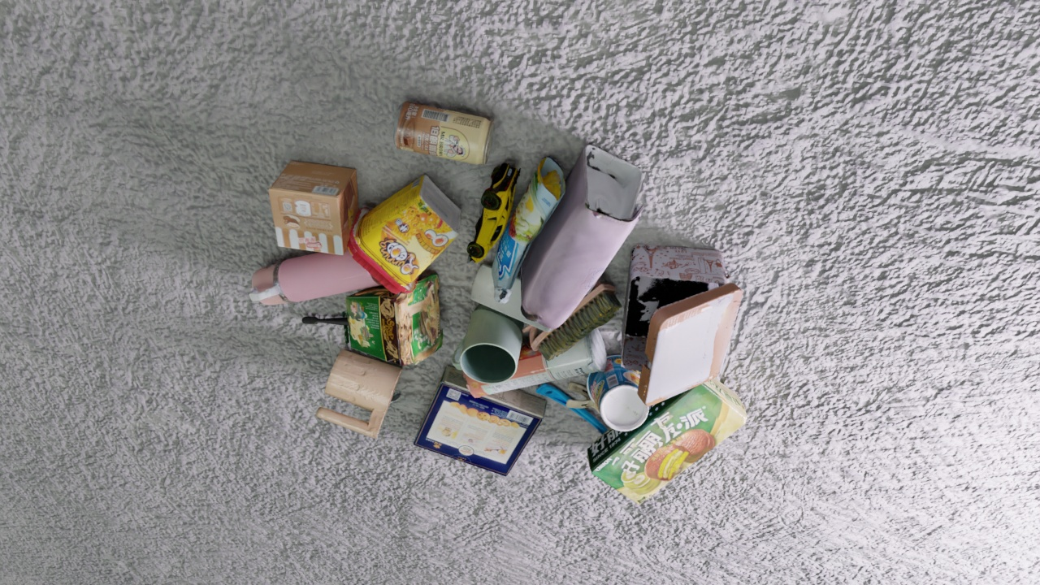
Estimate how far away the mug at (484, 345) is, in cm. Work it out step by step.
Edge pixels: (504, 315), (478, 381)
Actual size across the view ≈ 10.5 cm
Size in pixels = sqrt((504 - 478)^2 + (381 - 315)^2) = 71 px
Focal length ≈ 750 px
Depth = focal length * actual size / size in pixels = 750 * 10.5 / 71 = 110.9 cm
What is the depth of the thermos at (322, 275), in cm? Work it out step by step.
Edge pixels: (250, 295), (370, 273)
Actual size across the view ≈ 17.6 cm
Size in pixels = sqrt((370 - 250)^2 + (295 - 273)^2) = 122 px
Depth = focal length * actual size / size in pixels = 750 * 17.6 / 122 = 108.2 cm
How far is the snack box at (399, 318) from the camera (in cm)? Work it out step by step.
Edge pixels: (345, 315), (440, 315)
Actual size across the view ≈ 13.8 cm
Size in pixels = 440 - 345 = 95 px
Depth = focal length * actual size / size in pixels = 750 * 13.8 / 95 = 108.9 cm
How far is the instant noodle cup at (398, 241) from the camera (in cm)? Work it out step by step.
Edge pixels: (444, 193), (367, 271)
Actual size across the view ≈ 14.6 cm
Size in pixels = sqrt((444 - 367)^2 + (271 - 193)^2) = 110 px
Depth = focal length * actual size / size in pixels = 750 * 14.6 / 110 = 99.5 cm
